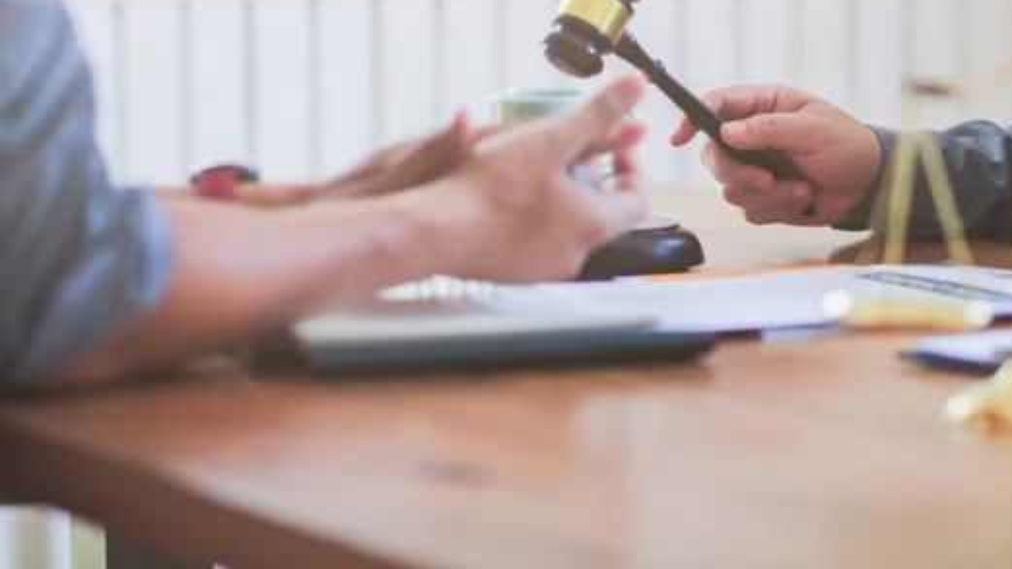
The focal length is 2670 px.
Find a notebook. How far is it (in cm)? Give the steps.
Position in the image: (467, 338)
Endpoints: (253, 350), (708, 334)
Size in pixels = sqrt((708 - 253)^2 + (350 - 334)^2) = 455 px
Physical size ≈ 22.1 cm
Distance = focal length * physical size / size in pixels = 2670 * 22.1 / 455 = 129.7 cm
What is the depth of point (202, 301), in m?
1.234
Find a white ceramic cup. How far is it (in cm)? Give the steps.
Position in the image: (542, 109)
Endpoints: (506, 90), (612, 171)
Size in pixels = sqrt((612 - 506)^2 + (171 - 90)^2) = 133 px
Physical size ≈ 8.4 cm
Distance = focal length * physical size / size in pixels = 2670 * 8.4 / 133 = 168.6 cm
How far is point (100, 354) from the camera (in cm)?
123.4
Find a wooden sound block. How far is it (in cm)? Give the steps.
Position in the image: (645, 251)
Endpoints: (583, 265), (698, 241)
Size in pixels = sqrt((698 - 583)^2 + (265 - 241)^2) = 117 px
Physical size ≈ 7.0 cm
Distance = focal length * physical size / size in pixels = 2670 * 7.0 / 117 = 159.7 cm
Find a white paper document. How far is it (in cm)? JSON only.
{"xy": [807, 294], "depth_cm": 147.8}
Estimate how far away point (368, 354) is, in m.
1.276
